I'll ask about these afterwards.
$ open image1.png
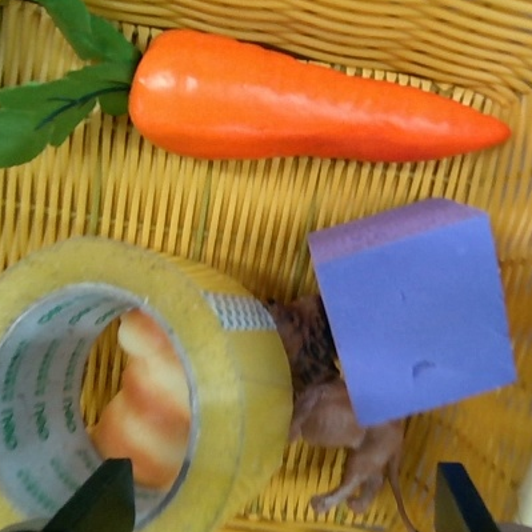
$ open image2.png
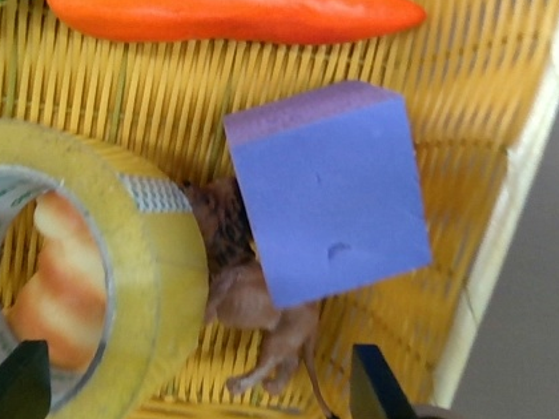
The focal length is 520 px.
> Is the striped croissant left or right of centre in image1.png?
Left
